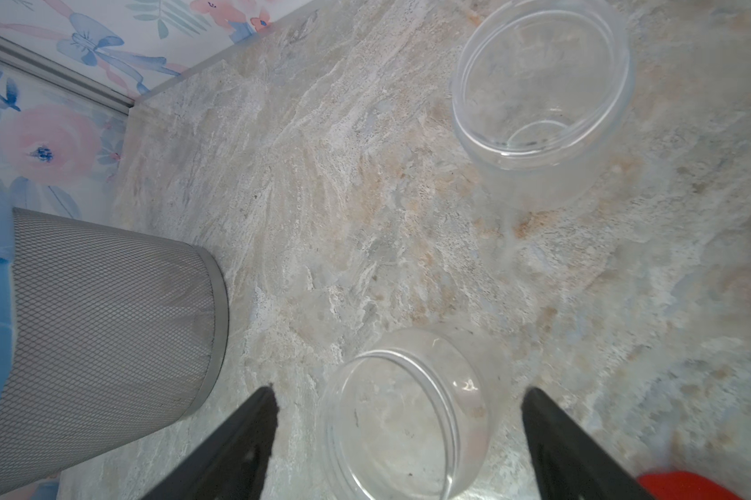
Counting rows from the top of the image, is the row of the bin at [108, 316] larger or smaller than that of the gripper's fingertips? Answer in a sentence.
The row number is smaller for the bin at [108, 316].
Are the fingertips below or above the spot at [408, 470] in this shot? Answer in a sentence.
In the shot, the fingertips are above the spot at [408, 470].
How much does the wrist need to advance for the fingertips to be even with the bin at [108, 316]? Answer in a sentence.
The remaining forward travel before the fingers are even with the bin at [108, 316] is 142 millimetres.
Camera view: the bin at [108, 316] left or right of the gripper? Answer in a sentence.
To center on the bin at [108, 316], the arm must translate left.
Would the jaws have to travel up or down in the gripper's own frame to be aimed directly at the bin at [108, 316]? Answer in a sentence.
In the gripper's own frame, pointing straight at the bin at [108, 316] requires the gripper to move down.
